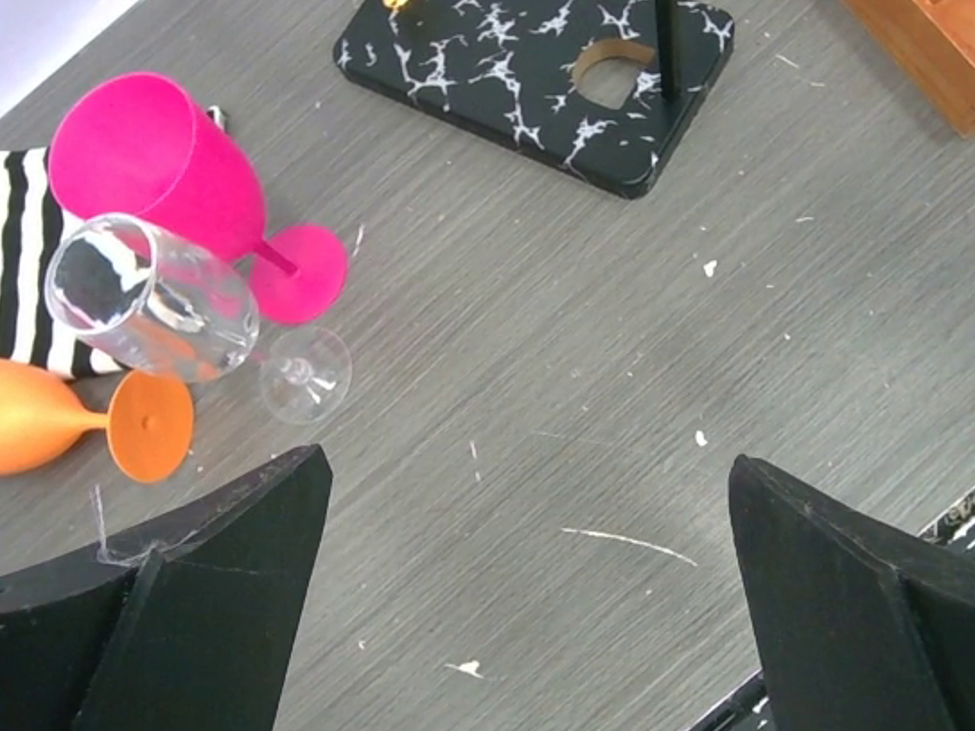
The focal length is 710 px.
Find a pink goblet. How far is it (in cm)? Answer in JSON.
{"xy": [139, 151], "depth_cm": 37.7}
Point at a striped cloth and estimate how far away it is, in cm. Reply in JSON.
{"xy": [17, 223], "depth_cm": 55.1}
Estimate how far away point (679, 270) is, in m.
0.438
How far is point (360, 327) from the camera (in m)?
0.475
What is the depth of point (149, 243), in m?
0.305
